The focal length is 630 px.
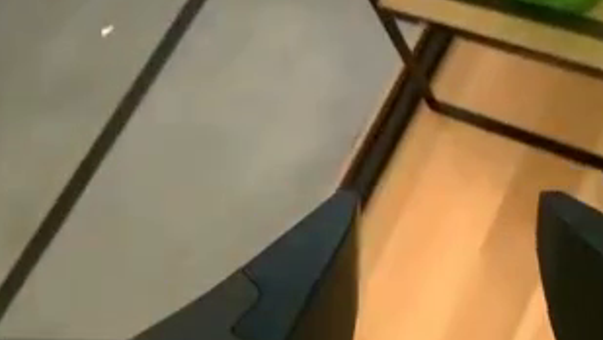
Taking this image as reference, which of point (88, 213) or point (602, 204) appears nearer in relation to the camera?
point (602, 204)

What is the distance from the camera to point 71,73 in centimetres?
213.1

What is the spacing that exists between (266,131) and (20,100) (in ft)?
3.17

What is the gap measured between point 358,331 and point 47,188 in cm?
168.1

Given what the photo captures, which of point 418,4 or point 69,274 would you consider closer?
point 418,4

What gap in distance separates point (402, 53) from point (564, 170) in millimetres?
148

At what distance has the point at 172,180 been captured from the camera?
69.76 inches

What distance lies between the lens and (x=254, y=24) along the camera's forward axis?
1868 millimetres

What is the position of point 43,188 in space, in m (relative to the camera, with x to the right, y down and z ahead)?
(-0.741, 0.047, 1.971)

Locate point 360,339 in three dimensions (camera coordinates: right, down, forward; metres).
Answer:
(0.044, 0.122, 0.472)

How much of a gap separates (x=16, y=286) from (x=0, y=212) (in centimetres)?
26.6

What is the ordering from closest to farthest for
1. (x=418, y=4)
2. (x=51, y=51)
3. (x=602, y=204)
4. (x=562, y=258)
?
1. (x=562, y=258)
2. (x=418, y=4)
3. (x=602, y=204)
4. (x=51, y=51)

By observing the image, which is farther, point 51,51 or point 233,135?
point 51,51

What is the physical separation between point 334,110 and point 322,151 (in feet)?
0.38

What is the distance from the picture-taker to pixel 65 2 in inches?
90.61

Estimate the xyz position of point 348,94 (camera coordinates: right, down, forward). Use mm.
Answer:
(124, -195, 1627)

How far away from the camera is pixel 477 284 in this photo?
1.470ft

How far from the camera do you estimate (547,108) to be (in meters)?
0.47

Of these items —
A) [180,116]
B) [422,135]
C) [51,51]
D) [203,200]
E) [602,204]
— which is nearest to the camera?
[602,204]

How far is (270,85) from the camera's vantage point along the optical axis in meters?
1.75

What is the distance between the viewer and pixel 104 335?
167.6 cm

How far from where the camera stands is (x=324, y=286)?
0.247 ft

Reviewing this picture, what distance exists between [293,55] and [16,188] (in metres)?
0.94
